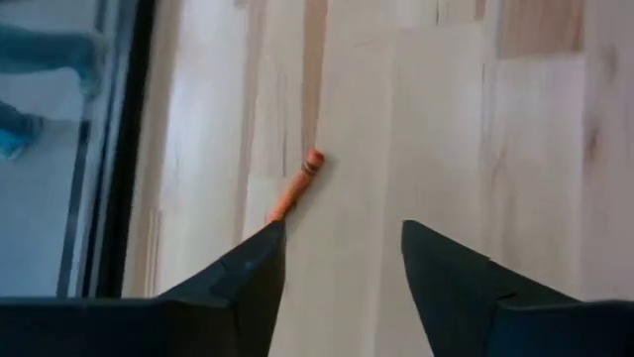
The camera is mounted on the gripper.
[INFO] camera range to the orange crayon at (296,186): 7.4 in
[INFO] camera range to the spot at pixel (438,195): 6.6 in
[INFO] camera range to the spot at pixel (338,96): 7.5 in
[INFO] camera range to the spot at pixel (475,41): 6.7 in
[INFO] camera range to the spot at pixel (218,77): 8.7 in
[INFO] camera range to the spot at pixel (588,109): 5.9 in
